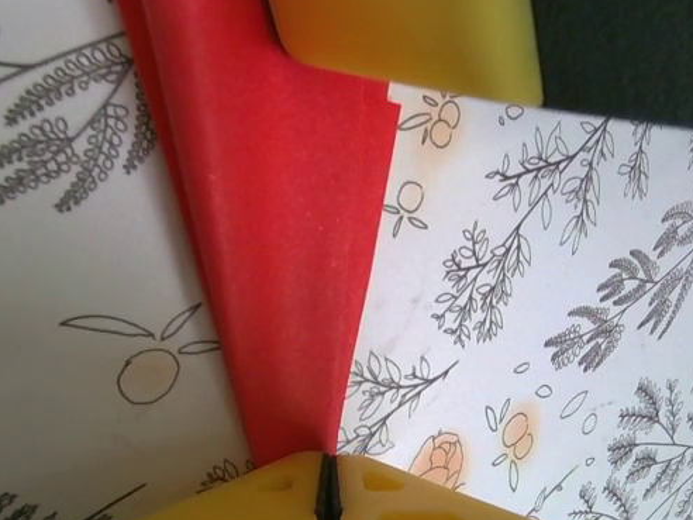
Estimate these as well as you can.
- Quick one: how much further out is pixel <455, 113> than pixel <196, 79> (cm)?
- Approximately 3.2 cm.
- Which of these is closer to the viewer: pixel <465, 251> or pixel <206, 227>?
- Pixel <206, 227>.
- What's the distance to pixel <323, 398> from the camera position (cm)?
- Approximately 9.0 cm.
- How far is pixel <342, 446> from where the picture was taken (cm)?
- Approximately 9.7 cm.
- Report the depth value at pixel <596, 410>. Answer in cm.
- Approximately 14.8 cm.
